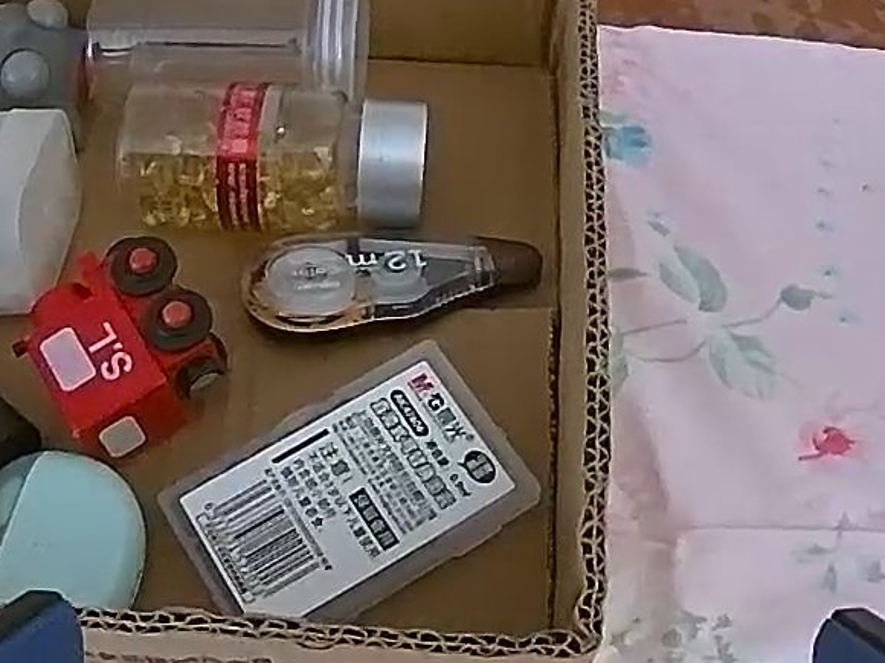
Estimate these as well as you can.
[request] If I add a logo on one half, which half makes it overlap the capsule bottle at pixel (267,160), right or left?
(A) right (B) left
[reply] B
[request] In a top-to-bottom list of what's in the photo, would the correction tape at pixel (382,279) be placed ahead of the capsule bottle at pixel (267,160)?
(A) yes (B) no
[reply] B
[request] Does a leftward nudge carry the pink floral cloth at pixel (856,279) toward the centre or away from the centre of the image?
(A) toward the centre (B) away from the centre
[reply] A
[request] Which vertical line of a 3x3 composition grid lies closer to the shallow cardboard box at pixel (592,279): left or right?
(A) right (B) left
[reply] A
[request] Sliding the shallow cardboard box at pixel (592,279) straight sideways out of the frame, which way is the shorter trip, left or right?
(A) left (B) right
[reply] B
